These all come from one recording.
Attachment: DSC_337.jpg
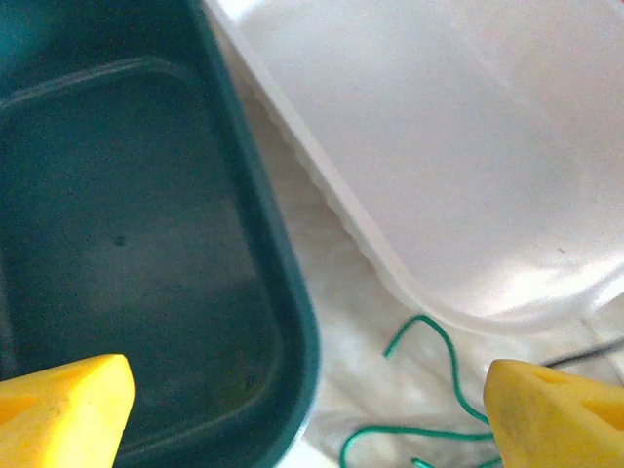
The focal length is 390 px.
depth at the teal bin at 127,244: 20.3 centimetres
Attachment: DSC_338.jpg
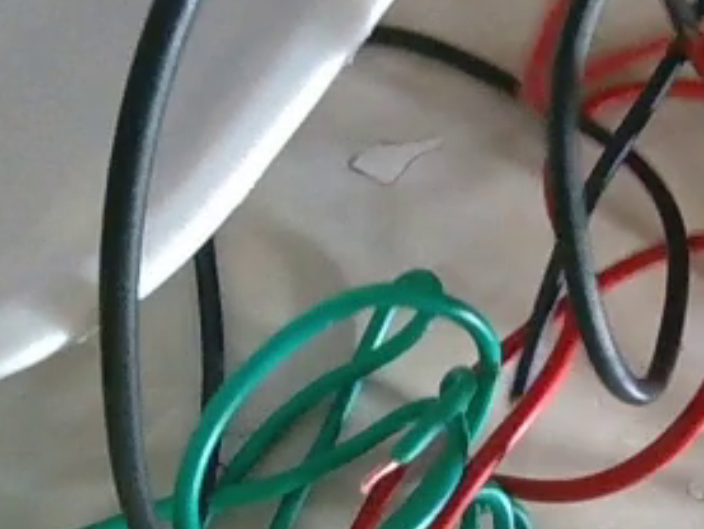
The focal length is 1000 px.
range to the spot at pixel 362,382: 15.7 centimetres
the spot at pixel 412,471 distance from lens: 15.4 centimetres
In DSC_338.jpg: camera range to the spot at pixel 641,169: 17.5 centimetres
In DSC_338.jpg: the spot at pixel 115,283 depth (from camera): 7.9 centimetres
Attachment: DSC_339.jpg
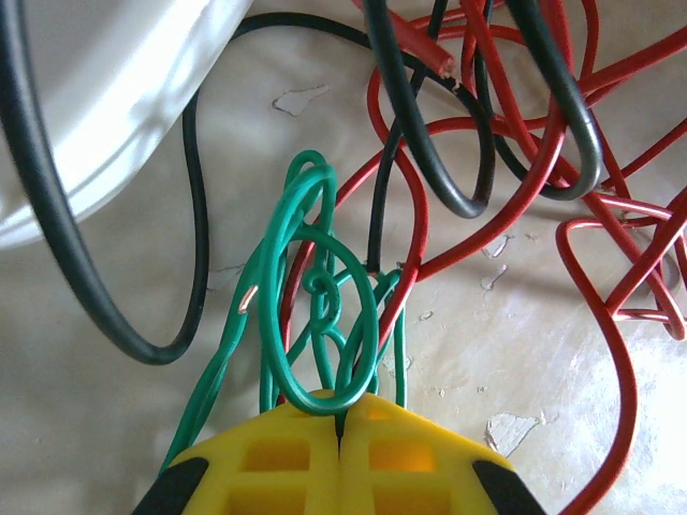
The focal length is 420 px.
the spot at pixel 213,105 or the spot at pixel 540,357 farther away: the spot at pixel 540,357
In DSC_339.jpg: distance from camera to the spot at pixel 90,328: 9.9 centimetres
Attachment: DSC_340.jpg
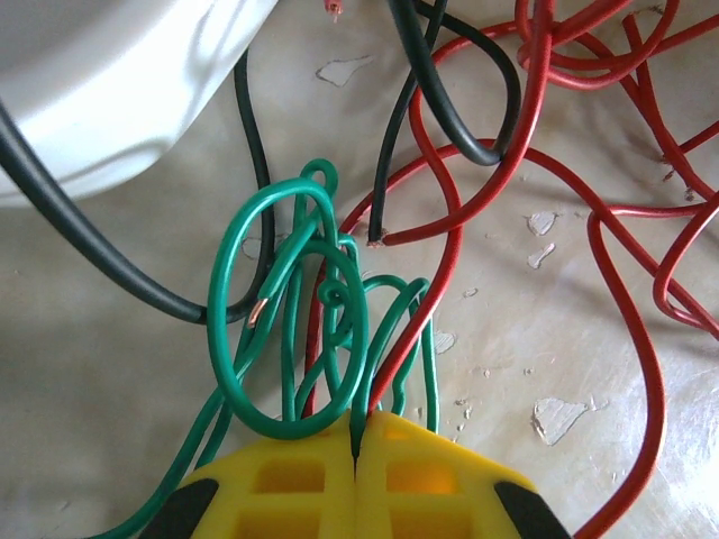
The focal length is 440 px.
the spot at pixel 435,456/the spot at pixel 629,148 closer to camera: the spot at pixel 435,456
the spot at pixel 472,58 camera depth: 12.8 centimetres
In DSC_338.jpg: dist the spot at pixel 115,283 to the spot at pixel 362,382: 8.2 centimetres
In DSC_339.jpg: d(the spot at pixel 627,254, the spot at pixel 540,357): 4.2 centimetres
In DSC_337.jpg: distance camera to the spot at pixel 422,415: 18.6 centimetres
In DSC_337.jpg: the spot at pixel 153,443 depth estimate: 17.6 centimetres
